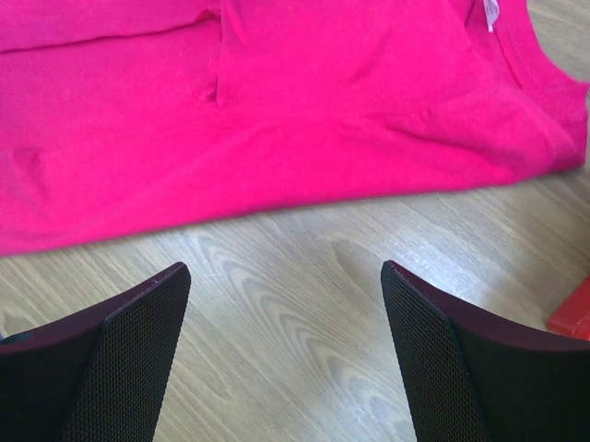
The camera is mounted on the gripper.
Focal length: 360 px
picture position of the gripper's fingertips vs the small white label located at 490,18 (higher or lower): Lower
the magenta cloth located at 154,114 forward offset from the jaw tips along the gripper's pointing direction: 19 centimetres
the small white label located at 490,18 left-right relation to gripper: Right
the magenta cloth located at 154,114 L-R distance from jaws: Left 11 centimetres
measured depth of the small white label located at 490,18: 26 centimetres
